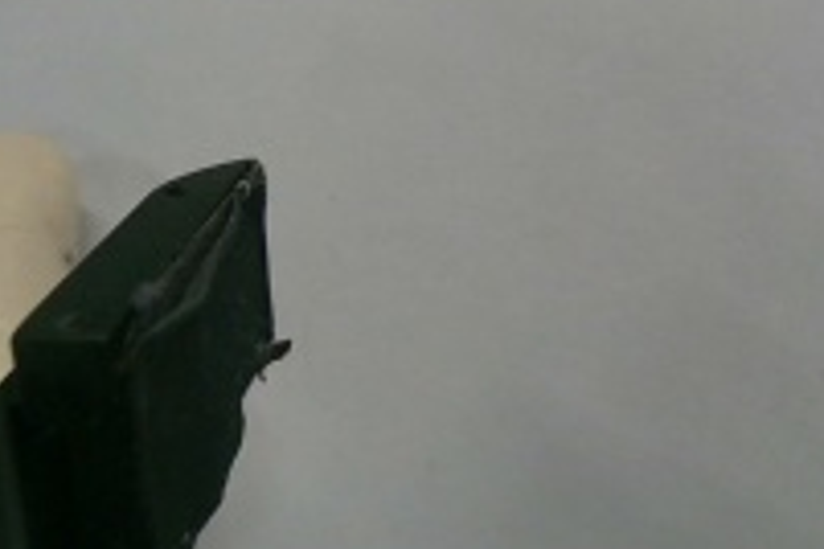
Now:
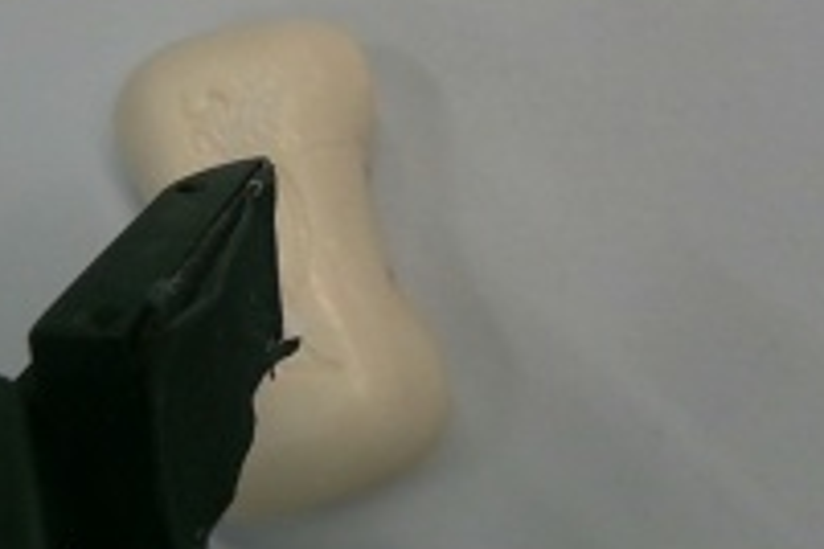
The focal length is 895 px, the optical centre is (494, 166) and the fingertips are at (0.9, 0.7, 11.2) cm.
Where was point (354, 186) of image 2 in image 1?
[37, 269]
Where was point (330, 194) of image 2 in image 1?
[1, 278]
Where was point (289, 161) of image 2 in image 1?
out of view
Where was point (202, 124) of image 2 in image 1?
out of view
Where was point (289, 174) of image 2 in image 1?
out of view
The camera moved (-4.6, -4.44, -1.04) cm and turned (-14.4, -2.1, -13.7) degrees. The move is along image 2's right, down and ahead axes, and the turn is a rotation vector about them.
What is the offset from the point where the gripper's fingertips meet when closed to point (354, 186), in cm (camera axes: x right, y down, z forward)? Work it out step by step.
Same point in image 1: (37, 269)
Lens distortion: small
Without the rotation = (37, 269) rotated by (14.4, 2.1, 13.7) degrees = (85, -63)
Parallax in x = 85 - 354 = -269 px
Pixels from centre = 85 - 494 = -409 px
Depth = (focal length * move right - pixels from centre * move ahead) / parallax = (895 * (-4.6) - (-409) * (-1.04)) / (-269) = (-4117 - 425.36) / (-269) = -4542.36 / (-269) = 16.9 cm
Right of the camera = (x - centre x) * depth / focal length = (354 - 494) * 16.9 / 895 = -2.6 cm
Down from the camera = (y - centre y) * depth / focal length = (186 - 166) * 16.9 / 895 = 0.4 cm
From the fingertips = (right, down, depth) - fingertips = (-2.6, 0.4, 16.9) - (0.9, 0.7, 11.2) = (-3.5, -0.3, 5.7) cm
Is that point where the fingertips would close? no
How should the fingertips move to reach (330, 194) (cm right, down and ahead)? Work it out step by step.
Same point in image 1: (1, 278)
Lens distortion: small
Without the rotation = (1, 278) rotated by (14.4, 2.1, 13.7) degrees = (50, -62)
Parallax in x = 50 - 330 = -280 px
Pixels from centre = 50 - 494 = -444 px
Depth = (focal length * move right - pixels from centre * move ahead) / parallax = (895 * (-4.6) - (-444) * (-1.04)) / (-280) = (-4117 - 461.76) / (-280) = -4578.76 / (-280) = 16.4 cm
Right of the camera = (x - centre x) * depth / focal length = (330 - 494) * 16.4 / 895 = -3.0 cm
Down from the camera = (y - centre y) * depth / focal length = (194 - 166) * 16.4 / 895 = 0.5 cm
From the fingertips = (right, down, depth) - fingertips = (-3.0, 0.5, 16.4) - (0.9, 0.7, 11.2) = (-3.9, -0.2, 5.2) cm
Is that point where the fingertips would close? no
